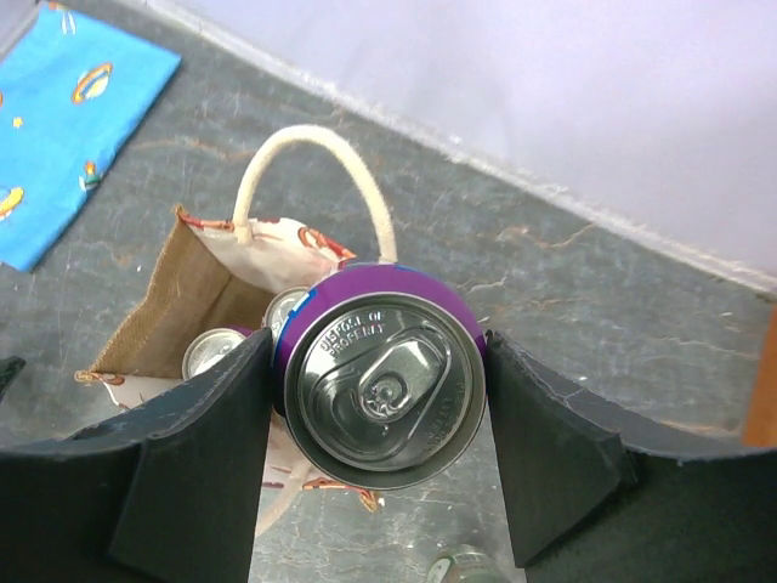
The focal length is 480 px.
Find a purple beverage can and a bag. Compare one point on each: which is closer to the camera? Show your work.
Purple beverage can: pixel (379, 358), depth: about 12.5 cm
Bag: pixel (220, 272), depth: about 42.3 cm
Comparison: 12.5 < 42.3
Answer: purple beverage can
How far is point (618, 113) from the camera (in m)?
0.381
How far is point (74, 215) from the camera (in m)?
0.487
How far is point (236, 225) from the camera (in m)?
0.333
